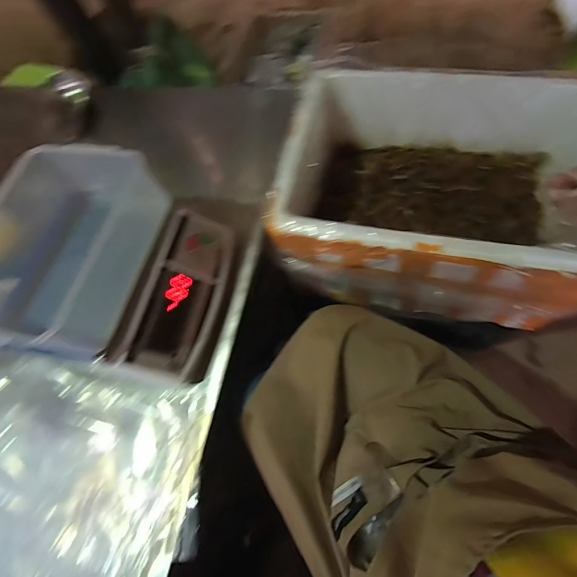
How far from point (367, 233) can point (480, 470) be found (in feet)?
1.239

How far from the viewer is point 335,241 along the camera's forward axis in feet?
1.811

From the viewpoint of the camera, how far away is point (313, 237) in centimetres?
56.1

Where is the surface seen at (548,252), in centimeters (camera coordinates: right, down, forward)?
(40.9, -5.6, 47.6)

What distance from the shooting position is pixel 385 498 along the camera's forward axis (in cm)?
36.1

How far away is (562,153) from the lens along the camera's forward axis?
67.3 centimetres

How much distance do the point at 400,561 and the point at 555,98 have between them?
2.869 ft

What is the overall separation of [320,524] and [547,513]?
32.5cm

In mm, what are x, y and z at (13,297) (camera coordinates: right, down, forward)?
(-408, 15, 516)

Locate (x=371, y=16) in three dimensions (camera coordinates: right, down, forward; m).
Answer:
(0.461, -1.493, 1.778)

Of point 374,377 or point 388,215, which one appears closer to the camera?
point 374,377

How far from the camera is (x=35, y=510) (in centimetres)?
43.0

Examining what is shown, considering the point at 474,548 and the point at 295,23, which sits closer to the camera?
the point at 474,548

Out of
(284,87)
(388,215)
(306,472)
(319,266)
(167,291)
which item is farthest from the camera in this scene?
(284,87)

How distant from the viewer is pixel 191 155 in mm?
2026

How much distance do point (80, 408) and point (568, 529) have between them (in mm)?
558

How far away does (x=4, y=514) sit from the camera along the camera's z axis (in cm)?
43.2

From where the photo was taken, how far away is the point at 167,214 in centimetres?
51.6

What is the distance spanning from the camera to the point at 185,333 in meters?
0.499

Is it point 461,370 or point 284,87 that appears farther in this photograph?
point 284,87

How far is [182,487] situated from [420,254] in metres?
0.496

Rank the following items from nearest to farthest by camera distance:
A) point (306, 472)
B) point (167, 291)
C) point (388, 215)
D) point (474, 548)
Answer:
point (474, 548)
point (306, 472)
point (167, 291)
point (388, 215)

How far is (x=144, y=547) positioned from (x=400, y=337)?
17.33 inches
